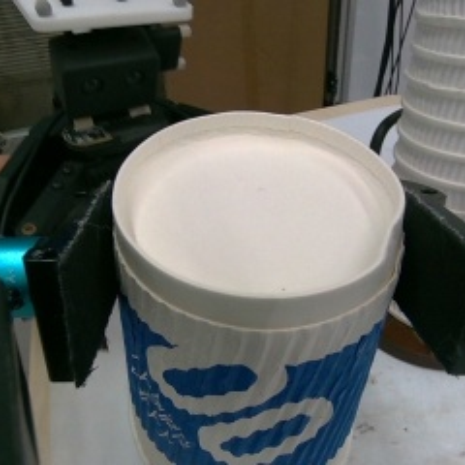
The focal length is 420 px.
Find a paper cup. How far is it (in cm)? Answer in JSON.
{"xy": [260, 200], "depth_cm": 9.3}
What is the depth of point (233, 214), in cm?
9.0
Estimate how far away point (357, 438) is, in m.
0.22
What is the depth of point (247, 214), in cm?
9.0
